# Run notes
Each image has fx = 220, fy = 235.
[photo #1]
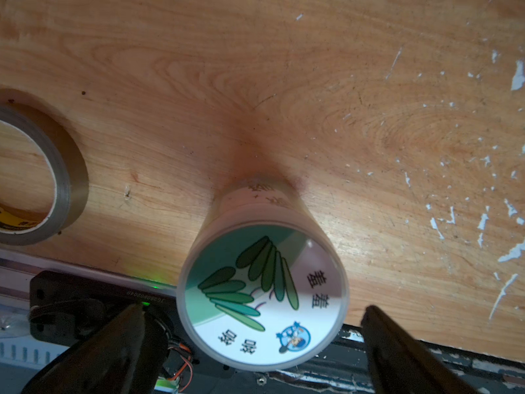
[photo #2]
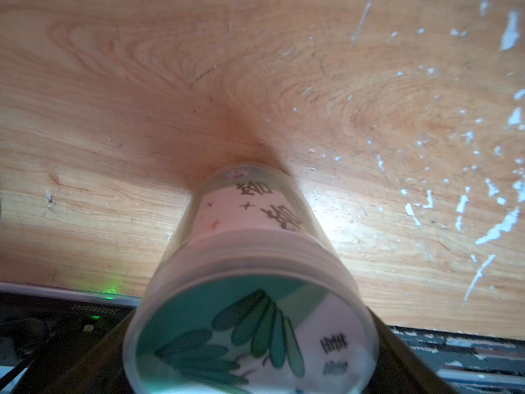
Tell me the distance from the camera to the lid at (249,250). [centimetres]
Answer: 5.6
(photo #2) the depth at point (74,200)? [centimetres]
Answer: 14.2
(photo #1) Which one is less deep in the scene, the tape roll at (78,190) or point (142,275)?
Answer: tape roll at (78,190)
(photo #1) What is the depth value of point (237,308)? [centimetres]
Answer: 10.4
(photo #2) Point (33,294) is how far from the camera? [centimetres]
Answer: 16.5
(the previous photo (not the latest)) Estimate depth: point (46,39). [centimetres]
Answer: 13.9
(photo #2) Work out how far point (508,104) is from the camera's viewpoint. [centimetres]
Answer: 15.5
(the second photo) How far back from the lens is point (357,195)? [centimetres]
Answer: 16.7
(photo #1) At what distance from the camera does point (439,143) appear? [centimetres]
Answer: 17.9
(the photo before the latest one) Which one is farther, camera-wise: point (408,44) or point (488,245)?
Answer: point (488,245)
